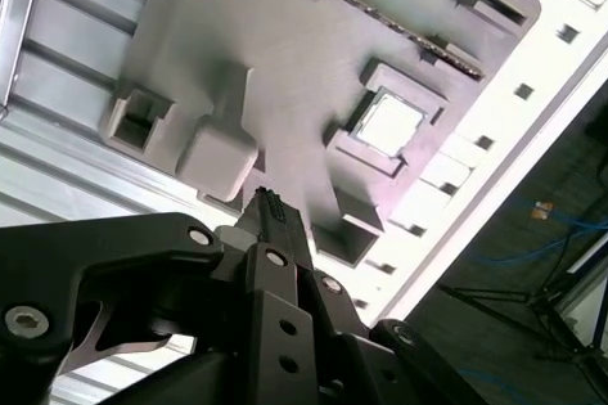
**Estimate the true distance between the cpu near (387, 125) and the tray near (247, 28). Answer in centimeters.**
Close to 11.0cm.

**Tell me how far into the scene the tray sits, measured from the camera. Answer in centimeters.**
It's roughly 31.9cm from the lens.

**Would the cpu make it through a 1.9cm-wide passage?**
No.

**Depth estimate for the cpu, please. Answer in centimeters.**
Around 33.5cm.

